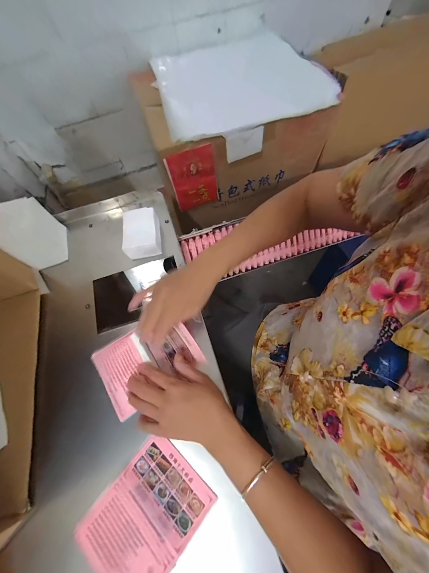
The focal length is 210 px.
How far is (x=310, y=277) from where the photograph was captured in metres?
1.088

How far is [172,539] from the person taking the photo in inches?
10.39

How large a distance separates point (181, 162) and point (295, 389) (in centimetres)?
55.0

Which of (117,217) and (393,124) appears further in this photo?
(393,124)

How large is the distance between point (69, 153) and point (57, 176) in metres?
0.097

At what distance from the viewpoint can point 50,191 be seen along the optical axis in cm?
81.5

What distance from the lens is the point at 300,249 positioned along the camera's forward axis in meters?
0.553

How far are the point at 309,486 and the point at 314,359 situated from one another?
0.758 feet

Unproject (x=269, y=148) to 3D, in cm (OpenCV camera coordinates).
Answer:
(15.5, -38.5, 58.9)

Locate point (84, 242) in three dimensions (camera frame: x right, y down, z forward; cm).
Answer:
(-31.4, -10.5, 50.7)

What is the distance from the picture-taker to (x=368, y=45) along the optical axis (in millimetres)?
657

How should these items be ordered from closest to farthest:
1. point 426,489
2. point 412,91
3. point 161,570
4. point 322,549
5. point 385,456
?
point 426,489 < point 385,456 < point 322,549 < point 161,570 < point 412,91

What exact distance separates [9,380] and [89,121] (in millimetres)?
810

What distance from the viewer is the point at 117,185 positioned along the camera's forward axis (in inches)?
36.13

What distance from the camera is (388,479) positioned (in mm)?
161

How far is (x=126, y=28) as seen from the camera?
586mm

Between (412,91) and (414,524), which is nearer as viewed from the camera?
(414,524)

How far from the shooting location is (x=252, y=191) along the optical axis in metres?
0.709

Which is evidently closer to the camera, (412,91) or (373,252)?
(373,252)

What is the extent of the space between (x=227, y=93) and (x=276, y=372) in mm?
861

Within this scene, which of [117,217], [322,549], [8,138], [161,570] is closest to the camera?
[322,549]

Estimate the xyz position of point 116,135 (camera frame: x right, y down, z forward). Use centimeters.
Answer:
(-36.5, -56.1, 78.5)

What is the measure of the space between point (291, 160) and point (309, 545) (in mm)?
792
